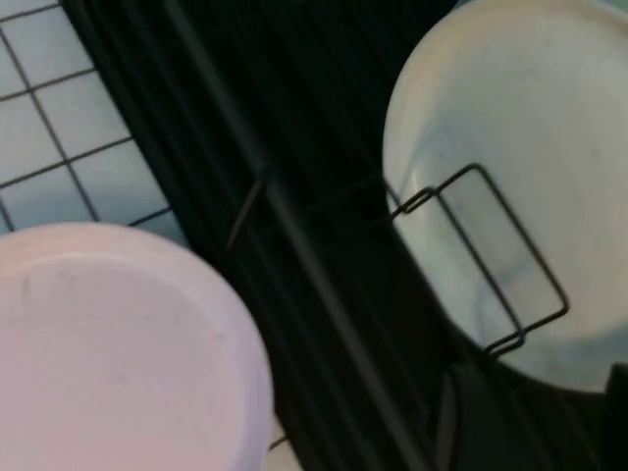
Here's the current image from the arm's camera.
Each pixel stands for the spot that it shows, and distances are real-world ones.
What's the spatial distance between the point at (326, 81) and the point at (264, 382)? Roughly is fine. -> ~207 mm
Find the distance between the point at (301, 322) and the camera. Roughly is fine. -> ~354 mm
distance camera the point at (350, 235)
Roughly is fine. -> ~384 mm
